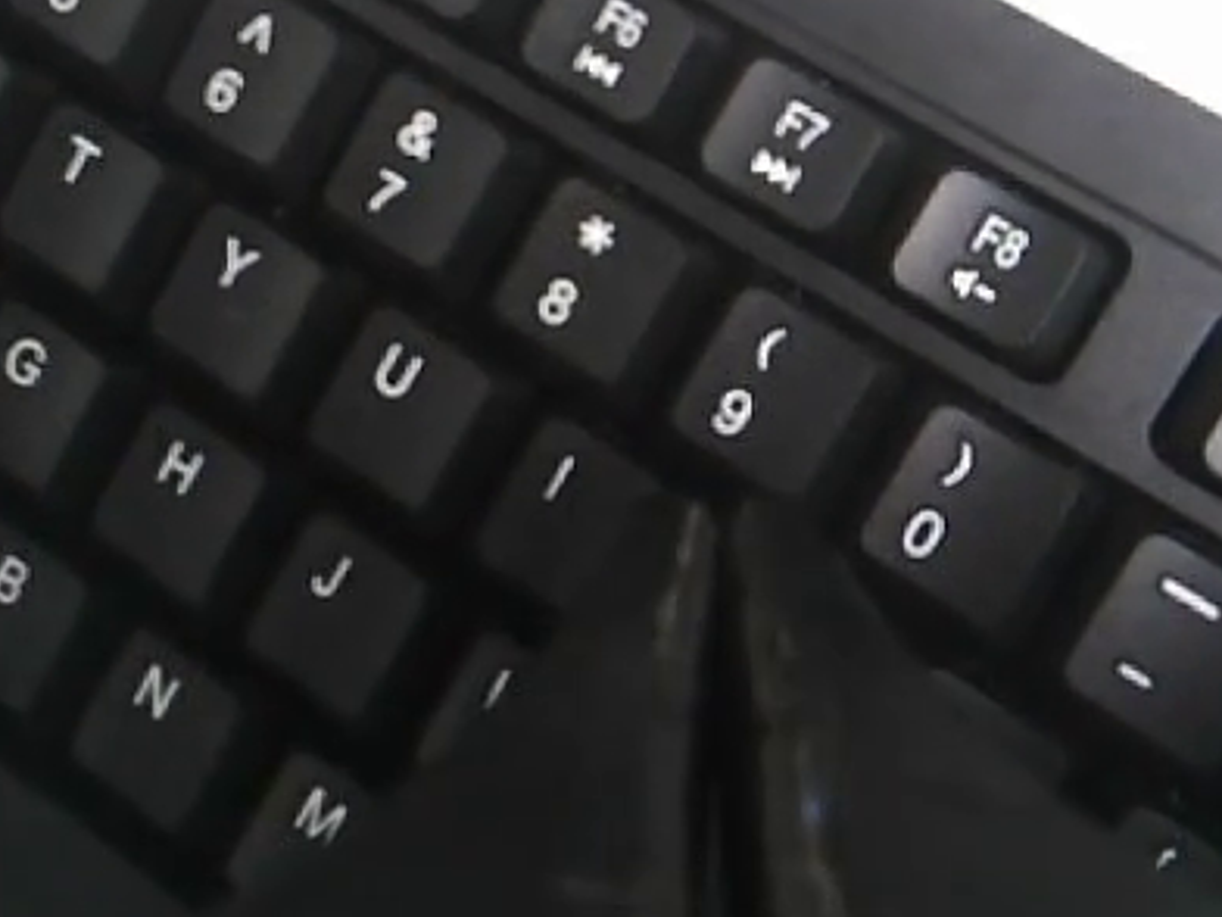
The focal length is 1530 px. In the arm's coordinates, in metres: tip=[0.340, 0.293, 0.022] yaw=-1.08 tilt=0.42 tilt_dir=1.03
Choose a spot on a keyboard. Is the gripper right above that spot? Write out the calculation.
Keyboard: at (303, 163)
Where the gripper would land: (746, 651)
Error right in the image ≈ -0.044 m
Error up in the image ≈ 0.041 m
Image right, in the arm's axes = (cos(yaw), sin(yaw)) = (cos(-1.08), sin(-1.08)) = (0.471, -0.882)
Image up, in the arm's axes = (-sin(yaw), cos(yaw)) = (0.882, 0.471)
Move = error right * image right + error up * image up = -0.044 * (0.471, -0.882) + 0.041 * (0.882, 0.471) = (0.015, 0.058) m
Goal = tip + move = (0.340, 0.293) + (0.015, 0.058) = (0.355, 0.351) m
Length of the move = sqrt(0.015^2 + 0.058^2) = 0.060 m
Lined up (within 0.02 m)? 0.060 >= 0.02, so no
